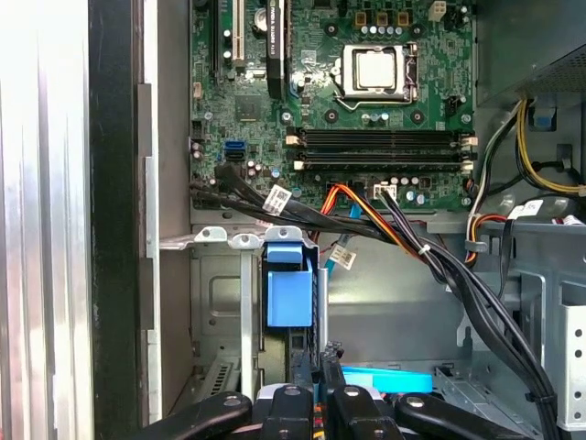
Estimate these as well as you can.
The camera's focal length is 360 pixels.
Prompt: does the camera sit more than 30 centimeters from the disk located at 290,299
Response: No.

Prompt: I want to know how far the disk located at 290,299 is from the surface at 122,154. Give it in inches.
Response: 3.8 inches.

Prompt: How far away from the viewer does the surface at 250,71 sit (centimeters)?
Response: 30.8 centimeters.

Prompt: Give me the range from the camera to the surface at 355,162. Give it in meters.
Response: 0.302 meters.

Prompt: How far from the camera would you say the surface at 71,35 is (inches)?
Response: 12.6 inches.

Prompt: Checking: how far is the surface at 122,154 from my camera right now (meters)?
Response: 0.150 meters.

